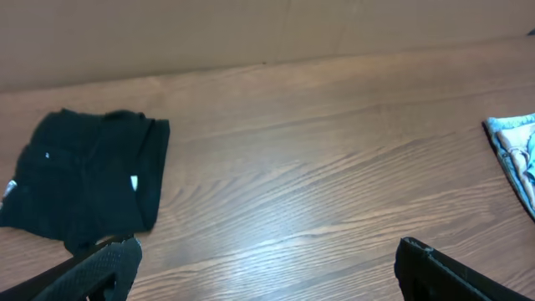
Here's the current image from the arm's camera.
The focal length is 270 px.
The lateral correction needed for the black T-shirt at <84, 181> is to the left.
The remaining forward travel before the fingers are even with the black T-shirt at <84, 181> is eleven inches.
